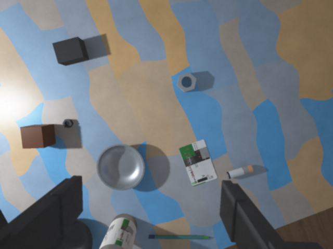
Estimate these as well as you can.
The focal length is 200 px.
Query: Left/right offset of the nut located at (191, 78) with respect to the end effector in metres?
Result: Right by 0.053 meters.
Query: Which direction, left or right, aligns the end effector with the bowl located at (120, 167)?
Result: Left.
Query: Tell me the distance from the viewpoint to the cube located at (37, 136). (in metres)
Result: 0.366 meters.
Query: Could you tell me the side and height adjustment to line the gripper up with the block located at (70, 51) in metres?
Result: Left by 0.162 meters and up by 0.149 meters.
